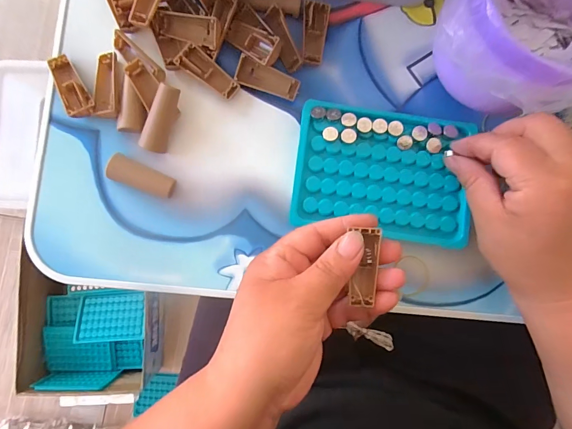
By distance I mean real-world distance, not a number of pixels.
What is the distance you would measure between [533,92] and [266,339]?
21.8cm

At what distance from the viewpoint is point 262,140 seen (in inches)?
11.26

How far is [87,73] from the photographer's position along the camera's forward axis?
0.277 m

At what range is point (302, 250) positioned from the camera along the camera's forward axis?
9.00 inches

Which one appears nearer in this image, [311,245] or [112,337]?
[311,245]

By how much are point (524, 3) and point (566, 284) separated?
0.205m

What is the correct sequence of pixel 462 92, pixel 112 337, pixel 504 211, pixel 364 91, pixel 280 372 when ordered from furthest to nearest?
1. pixel 112 337
2. pixel 364 91
3. pixel 462 92
4. pixel 504 211
5. pixel 280 372

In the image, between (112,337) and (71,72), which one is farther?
(112,337)

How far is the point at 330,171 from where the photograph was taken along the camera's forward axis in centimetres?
26.8

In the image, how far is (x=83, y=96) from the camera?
0.885 feet

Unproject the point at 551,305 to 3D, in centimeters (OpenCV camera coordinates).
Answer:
(16.4, 5.6, 22.3)

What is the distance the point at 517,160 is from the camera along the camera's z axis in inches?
8.47

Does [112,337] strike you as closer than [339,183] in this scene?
No

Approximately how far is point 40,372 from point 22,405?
144 mm

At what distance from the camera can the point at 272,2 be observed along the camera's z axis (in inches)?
10.96

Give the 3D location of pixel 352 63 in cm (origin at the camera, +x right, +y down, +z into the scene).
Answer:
(5.5, -12.4, 29.4)

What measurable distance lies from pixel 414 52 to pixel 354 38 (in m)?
0.051

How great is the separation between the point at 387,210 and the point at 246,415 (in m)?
0.166

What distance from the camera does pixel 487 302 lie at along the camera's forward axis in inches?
10.83

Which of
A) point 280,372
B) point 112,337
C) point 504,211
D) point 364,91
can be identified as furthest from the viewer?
point 112,337

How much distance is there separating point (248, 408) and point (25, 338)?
0.652m

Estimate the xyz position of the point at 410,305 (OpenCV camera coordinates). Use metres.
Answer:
(0.096, 0.070, 0.276)

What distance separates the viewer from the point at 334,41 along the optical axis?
0.295m
